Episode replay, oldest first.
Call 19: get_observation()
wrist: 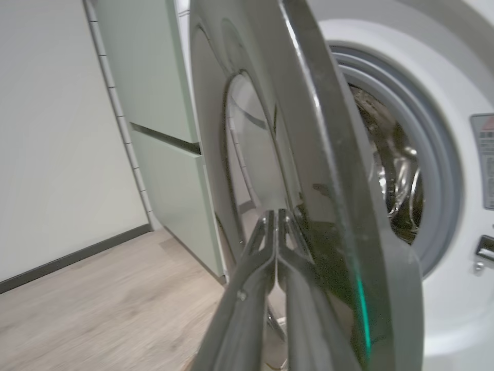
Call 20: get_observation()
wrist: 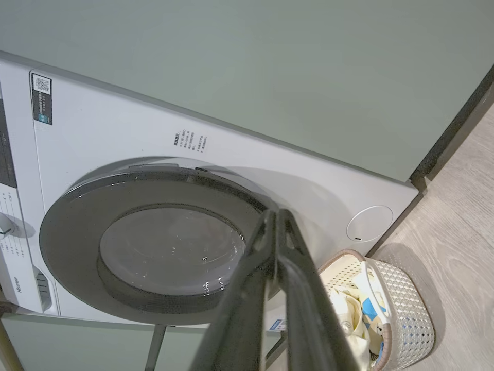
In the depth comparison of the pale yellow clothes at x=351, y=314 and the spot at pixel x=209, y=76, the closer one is the spot at pixel x=209, y=76.
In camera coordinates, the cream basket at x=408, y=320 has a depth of 16 inches.
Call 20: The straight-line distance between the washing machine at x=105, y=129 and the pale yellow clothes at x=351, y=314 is 21 inches.
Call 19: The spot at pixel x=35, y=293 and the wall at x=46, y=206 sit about 13 inches from each other.
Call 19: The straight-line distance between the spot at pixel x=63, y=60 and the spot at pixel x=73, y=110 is 7 inches.
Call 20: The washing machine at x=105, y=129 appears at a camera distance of 15 inches.
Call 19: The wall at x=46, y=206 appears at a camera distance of 40 inches.
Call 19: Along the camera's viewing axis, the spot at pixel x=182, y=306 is 32 inches out.
